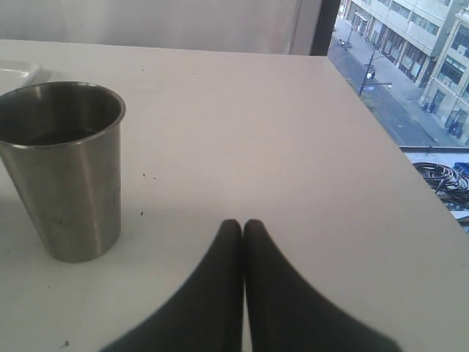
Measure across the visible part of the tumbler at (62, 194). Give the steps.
Physical size ≈ 14.5 cm
Opposite edges: (62, 81), (62, 261)
Size in pixels = 261 - 81 = 180 px
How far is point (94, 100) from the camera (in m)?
0.29
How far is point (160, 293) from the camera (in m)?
0.28
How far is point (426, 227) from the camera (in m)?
0.36
